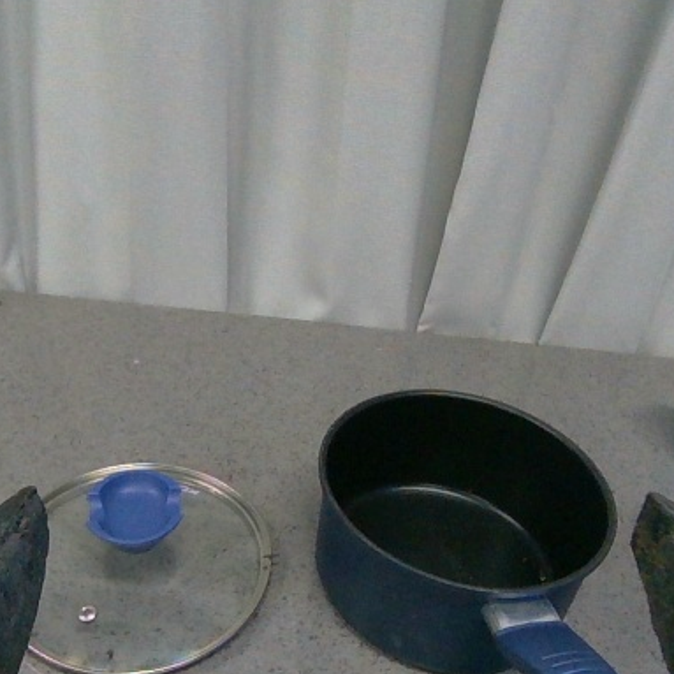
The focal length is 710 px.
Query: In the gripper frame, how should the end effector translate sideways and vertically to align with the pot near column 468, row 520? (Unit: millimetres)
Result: right 130 and down 260
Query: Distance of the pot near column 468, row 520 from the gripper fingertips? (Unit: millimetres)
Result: 417
